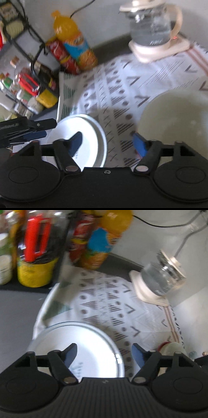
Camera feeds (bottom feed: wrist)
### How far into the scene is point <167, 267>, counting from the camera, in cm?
Roughly 35.8 centimeters.

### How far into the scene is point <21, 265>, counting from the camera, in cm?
Roughly 19.8 centimeters.

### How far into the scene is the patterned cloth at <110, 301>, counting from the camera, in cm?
Roughly 38.5 centimeters.

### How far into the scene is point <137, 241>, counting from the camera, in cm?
Roughly 40.7 centimeters.

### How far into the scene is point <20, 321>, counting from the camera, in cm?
Roughly 23.1 centimeters.

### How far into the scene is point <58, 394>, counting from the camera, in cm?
Roughly 4.7 centimeters.

